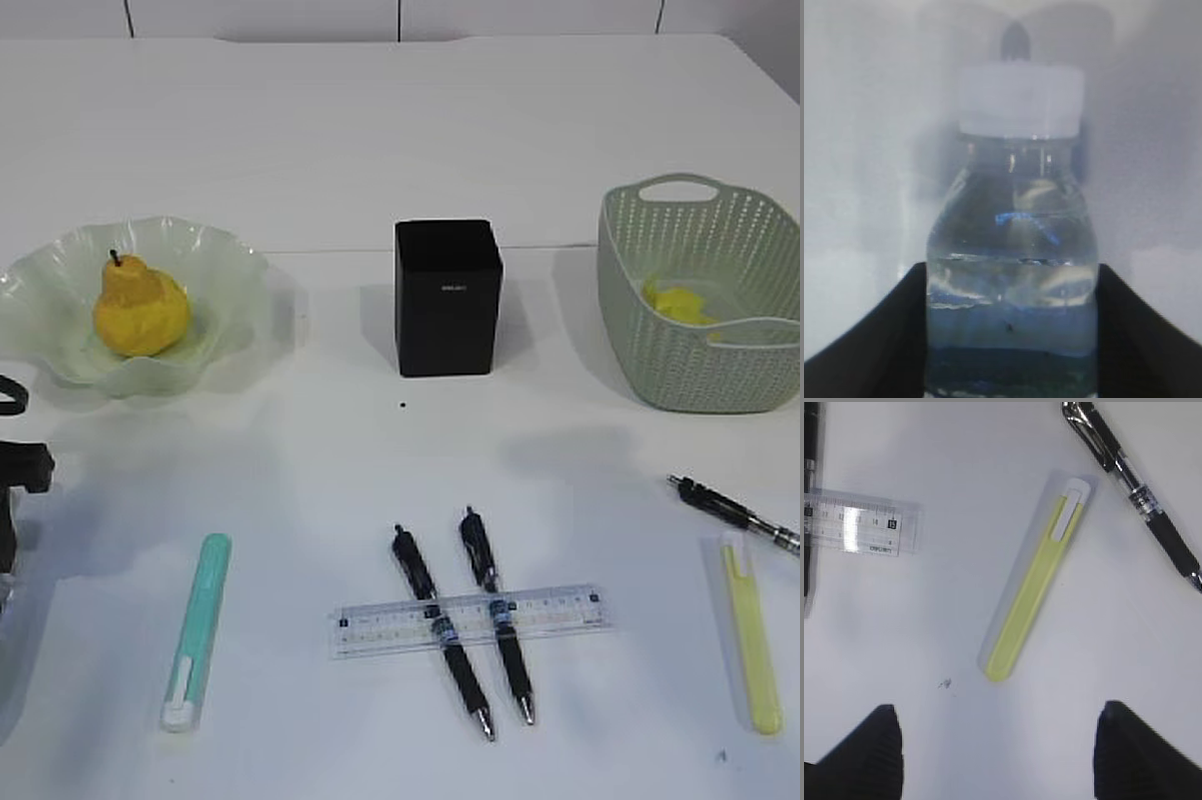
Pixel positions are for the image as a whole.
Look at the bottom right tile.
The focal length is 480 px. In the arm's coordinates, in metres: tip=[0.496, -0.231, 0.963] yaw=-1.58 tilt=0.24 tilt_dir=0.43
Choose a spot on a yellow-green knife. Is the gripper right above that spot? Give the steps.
Yellow-green knife: pixel (1037, 586)
Spot straight below the gripper: (1017, 600)
Offset right in the image: about 0.012 m
Offset up in the image: about 0.008 m
Image right, in the arm's axes = (cos(yaw), sin(yaw)) = (cos(-1.58), sin(-1.58)) = (-0.009, -1.000)
Image up, in the arm's axes = (-sin(yaw), cos(yaw)) = (1.000, -0.009)
Move = offset right * image right + offset up * image up = 0.012 * (-0.009, -1.000) + 0.008 * (1.000, -0.009) = (0.008, -0.012) m
Goal = tip + move = (0.496, -0.231) + (0.008, -0.012) = (0.504, -0.243) m
Distance to move = sqrt(0.008^2 + (-0.012)^2) = 0.014 m
Lined up (within 0.02 m)? 0.014 < 0.02, so yes
